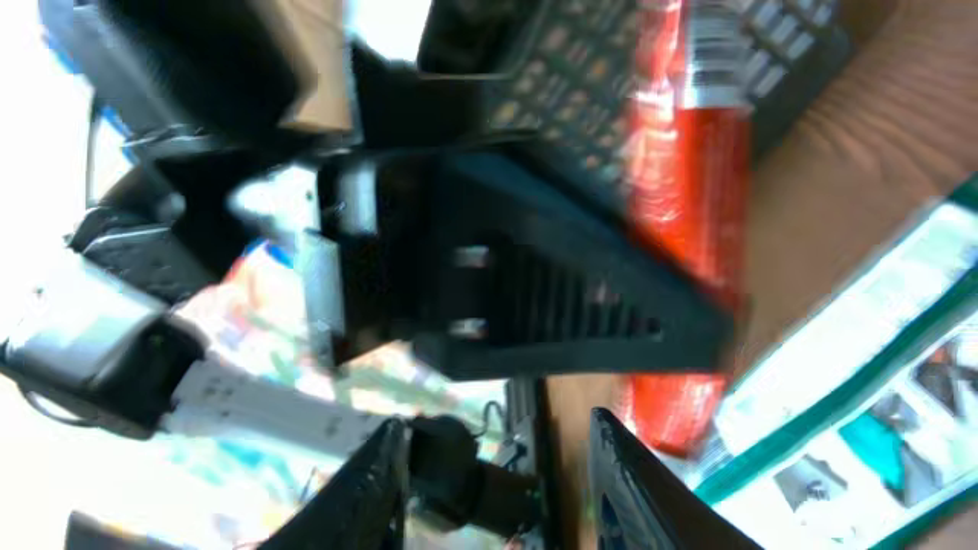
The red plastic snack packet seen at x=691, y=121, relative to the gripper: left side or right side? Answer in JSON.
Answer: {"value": "right"}
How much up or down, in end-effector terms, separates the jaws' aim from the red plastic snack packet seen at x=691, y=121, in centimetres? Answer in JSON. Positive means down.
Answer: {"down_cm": -6}
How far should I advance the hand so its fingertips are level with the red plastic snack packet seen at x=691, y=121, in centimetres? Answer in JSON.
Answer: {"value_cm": 3}
